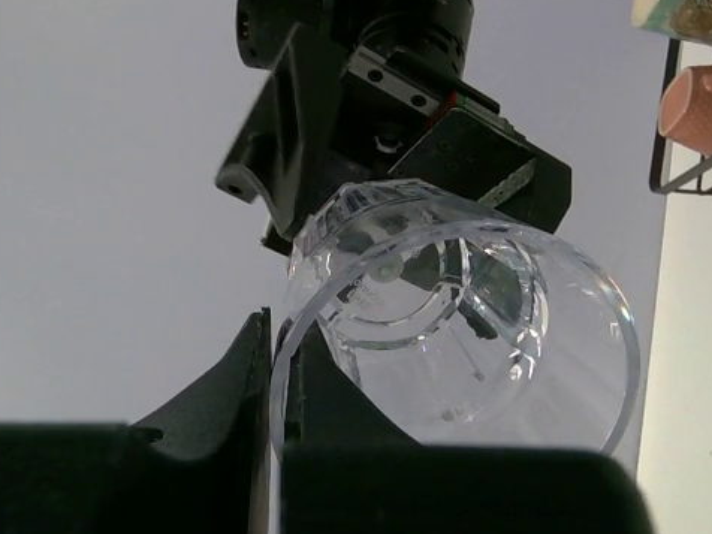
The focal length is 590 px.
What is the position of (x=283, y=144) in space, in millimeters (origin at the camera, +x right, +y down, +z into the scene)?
(-27, -46, 217)

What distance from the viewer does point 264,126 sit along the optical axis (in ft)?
0.786

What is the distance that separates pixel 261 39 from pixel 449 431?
229 millimetres

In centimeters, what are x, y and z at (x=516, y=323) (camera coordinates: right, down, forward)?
(4.5, 1.6, 16.9)

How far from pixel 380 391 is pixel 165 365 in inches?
22.62

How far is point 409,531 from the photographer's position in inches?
1.22

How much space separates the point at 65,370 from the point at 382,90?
1.996ft

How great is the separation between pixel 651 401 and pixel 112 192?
0.705 metres

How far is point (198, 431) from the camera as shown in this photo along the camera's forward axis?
0.249ft

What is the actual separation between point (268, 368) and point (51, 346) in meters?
0.687

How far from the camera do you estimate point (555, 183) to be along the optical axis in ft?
0.768

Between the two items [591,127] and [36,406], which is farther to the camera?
[591,127]

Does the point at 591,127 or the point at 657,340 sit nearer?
the point at 657,340

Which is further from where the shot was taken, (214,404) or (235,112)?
(235,112)

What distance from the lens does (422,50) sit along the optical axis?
0.888 ft

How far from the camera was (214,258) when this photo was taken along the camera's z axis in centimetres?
72.8

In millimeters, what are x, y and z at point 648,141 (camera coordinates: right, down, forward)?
(393, -170, 815)

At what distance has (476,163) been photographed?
0.802 feet

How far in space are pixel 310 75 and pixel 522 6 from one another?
2.613 ft

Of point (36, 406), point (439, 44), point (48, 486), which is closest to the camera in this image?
point (48, 486)

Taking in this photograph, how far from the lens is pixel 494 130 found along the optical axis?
0.232 metres

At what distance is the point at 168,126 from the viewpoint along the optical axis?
0.780 m

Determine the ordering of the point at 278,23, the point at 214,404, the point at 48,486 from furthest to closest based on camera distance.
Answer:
the point at 278,23 > the point at 214,404 > the point at 48,486
